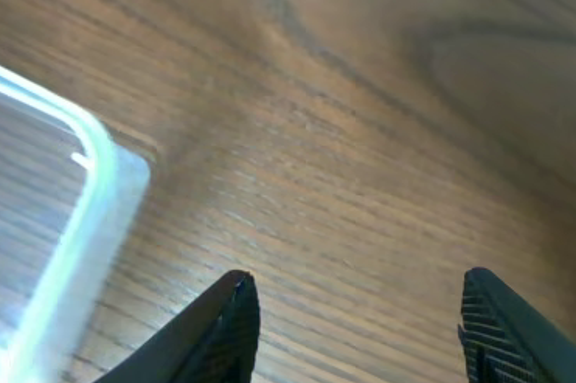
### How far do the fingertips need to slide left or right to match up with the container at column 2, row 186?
15.5 cm left.

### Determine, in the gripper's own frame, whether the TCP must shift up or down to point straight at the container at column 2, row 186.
Down.

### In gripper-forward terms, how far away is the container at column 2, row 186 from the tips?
11.6 cm.

